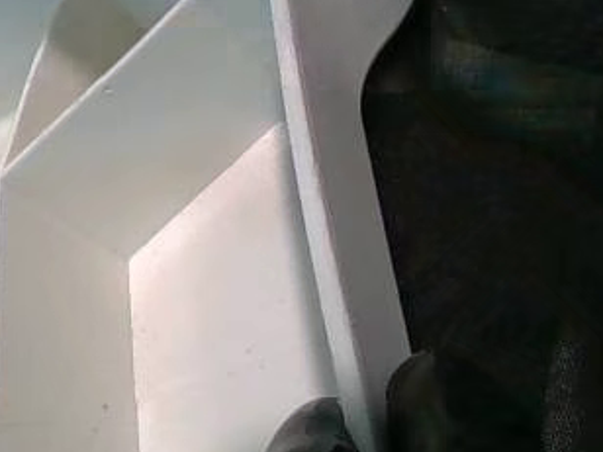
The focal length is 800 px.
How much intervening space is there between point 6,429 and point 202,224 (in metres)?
0.05

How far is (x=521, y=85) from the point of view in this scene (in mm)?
129

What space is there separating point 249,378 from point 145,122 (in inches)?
1.93

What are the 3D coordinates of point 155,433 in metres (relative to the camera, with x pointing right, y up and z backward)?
(-0.025, -0.036, -0.133)

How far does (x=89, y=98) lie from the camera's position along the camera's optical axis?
13.4 centimetres

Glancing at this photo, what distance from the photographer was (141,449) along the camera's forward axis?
133mm

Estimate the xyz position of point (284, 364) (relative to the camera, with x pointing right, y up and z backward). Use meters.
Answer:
(-0.003, -0.022, -0.126)

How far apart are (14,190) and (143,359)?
3.7cm

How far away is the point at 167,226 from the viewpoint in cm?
15.5

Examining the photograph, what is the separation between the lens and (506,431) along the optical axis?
2.87 inches

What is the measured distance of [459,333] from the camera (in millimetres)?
115

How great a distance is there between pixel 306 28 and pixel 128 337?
6.4cm

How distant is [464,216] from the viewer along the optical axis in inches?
4.83

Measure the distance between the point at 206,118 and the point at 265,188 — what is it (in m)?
0.02

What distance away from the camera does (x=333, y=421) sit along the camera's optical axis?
0.281 feet

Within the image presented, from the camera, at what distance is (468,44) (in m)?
0.14

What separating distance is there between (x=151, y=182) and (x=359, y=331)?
69 millimetres

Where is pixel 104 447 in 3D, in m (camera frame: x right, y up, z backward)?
(-0.033, -0.037, -0.128)
